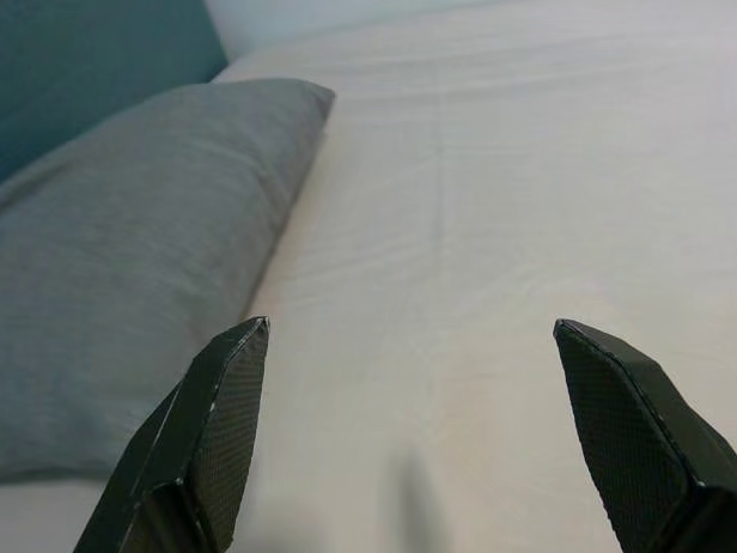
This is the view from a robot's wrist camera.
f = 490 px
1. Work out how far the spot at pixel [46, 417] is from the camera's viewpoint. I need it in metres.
Approx. 0.207 metres
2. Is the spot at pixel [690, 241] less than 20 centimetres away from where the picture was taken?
Nope
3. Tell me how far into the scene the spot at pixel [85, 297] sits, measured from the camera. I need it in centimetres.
Approx. 23.8 centimetres
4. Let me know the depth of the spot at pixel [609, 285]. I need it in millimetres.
Approx. 276 millimetres
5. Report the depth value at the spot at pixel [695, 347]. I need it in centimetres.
Approx. 23.2 centimetres
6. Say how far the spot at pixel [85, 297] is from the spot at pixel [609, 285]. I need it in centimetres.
Approx. 28.3 centimetres
